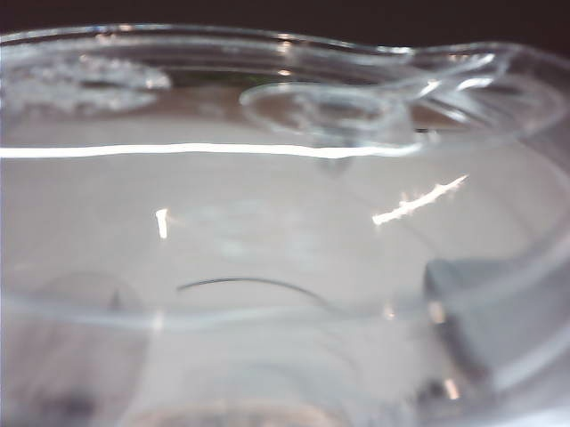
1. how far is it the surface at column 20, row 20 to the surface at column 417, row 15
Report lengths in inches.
18.3 inches
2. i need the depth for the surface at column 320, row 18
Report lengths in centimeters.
49.6 centimeters
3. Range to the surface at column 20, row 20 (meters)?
0.449 meters
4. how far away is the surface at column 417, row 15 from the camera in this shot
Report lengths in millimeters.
511 millimeters
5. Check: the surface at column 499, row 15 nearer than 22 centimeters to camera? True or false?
False
